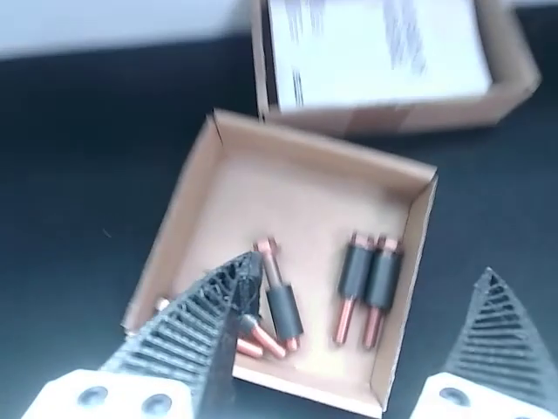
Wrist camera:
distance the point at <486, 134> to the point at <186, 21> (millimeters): 255
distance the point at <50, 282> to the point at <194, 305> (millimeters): 239
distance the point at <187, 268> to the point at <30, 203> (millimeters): 136
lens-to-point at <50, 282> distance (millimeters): 291
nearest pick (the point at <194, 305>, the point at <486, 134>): point at <194, 305>
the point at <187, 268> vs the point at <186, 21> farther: point at <186, 21>
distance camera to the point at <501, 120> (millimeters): 307
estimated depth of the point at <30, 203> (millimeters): 306
